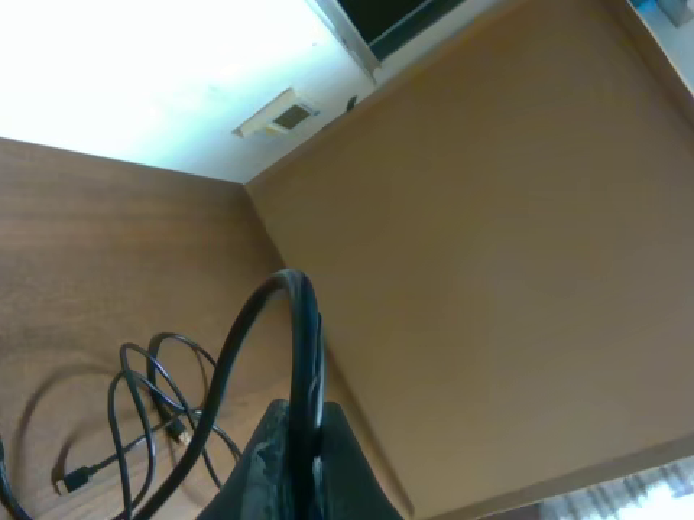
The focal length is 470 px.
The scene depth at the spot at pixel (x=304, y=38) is 67.4 centimeters.
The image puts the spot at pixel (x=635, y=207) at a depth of 85.0 centimeters.
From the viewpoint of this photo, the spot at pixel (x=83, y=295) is 51.4 centimeters away.
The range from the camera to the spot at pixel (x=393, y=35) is 93.0 centimeters.
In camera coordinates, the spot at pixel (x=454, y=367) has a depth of 94.6 centimeters.
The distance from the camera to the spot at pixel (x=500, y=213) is 91.7 centimeters.
